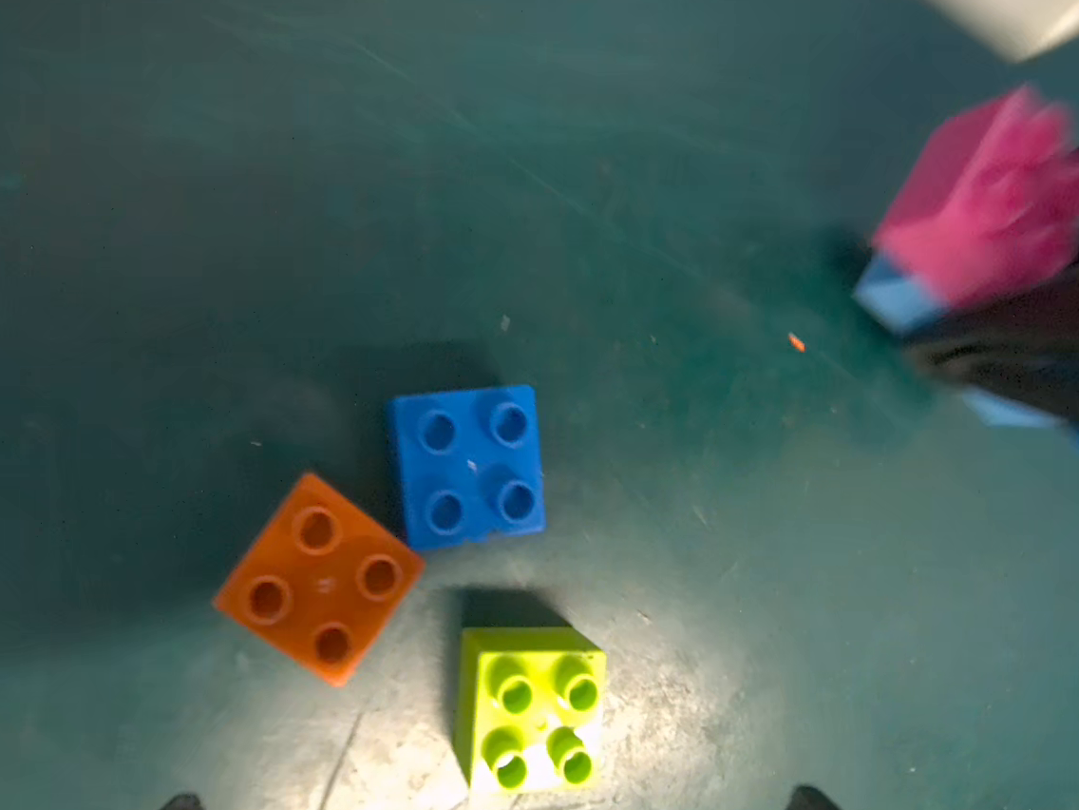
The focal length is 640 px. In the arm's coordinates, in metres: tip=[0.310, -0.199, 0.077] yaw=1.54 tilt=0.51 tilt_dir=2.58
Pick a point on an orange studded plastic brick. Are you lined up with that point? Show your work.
Orange studded plastic brick: at (320, 580)
Where the gripper would land: (425, 635)
Error right in the image ~ -0.025 m
Error up in the image ~ 0.018 m
Image right, in the arm's axes = (cos(yaw), sin(yaw)) = (cos(1.54), sin(1.54)) = (0.031, 1.000)
Image up, in the arm's axes = (-sin(yaw), cos(yaw)) = (-1.000, 0.031)
Move = error right * image right + error up * image up = -0.025 * (0.031, 1.000) + 0.018 * (-1.000, 0.031) = (-0.019, -0.024) m
Target = tip + move = (0.310, -0.199) + (-0.019, -0.024) = (0.291, -0.223) m
Distance to move = sqrt((-0.019)**2 + (-0.024)**2) = 0.031 m
Lined up (within 0.02 m)? 0.031 >= 0.02, so no
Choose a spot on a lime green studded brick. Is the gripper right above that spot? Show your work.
Lime green studded brick: at (531, 706)
Where the gripper would land: (425, 635)
Error right in the image ~ 0.020 m
Error up in the image ~ -0.010 m
Image right, in the arm's axes = (cos(yaw), sin(yaw)) = (cos(1.54), sin(1.54)) = (0.031, 1.000)
Image up, in the arm's axes = (-sin(yaw), cos(yaw)) = (-1.000, 0.031)
Move = error right * image right + error up * image up = 0.020 * (0.031, 1.000) + (-0.010) * (-1.000, 0.031) = (0.011, 0.020) m
Target = tip + move = (0.310, -0.199) + (0.011, 0.020) = (0.321, -0.179) m
Distance to move = sqrt(0.011**2 + 0.020**2) = 0.023 m
Lined up (within 0.02 m)? 0.023 >= 0.02, so no
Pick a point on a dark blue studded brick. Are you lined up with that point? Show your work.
Dark blue studded brick: at (468, 468)
Where the gripper would land: (425, 635)
Error right in the image ~ 0.007 m
Error up in the image ~ 0.039 m
Image right, in the arm's axes = (cos(yaw), sin(yaw)) = (cos(1.54), sin(1.54)) = (0.031, 1.000)
Image up, in the arm's axes = (-sin(yaw), cos(yaw)) = (-1.000, 0.031)
Move = error right * image right + error up * image up = 0.007 * (0.031, 1.000) + 0.039 * (-1.000, 0.031) = (-0.039, 0.008) m
Target = tip + move = (0.310, -0.199) + (-0.039, 0.008) = (0.271, -0.191) m
Distance to move = sqrt((-0.039)**2 + 0.008**2) = 0.040 m
Lined up (within 0.02 m)? 0.040 >= 0.02, so no
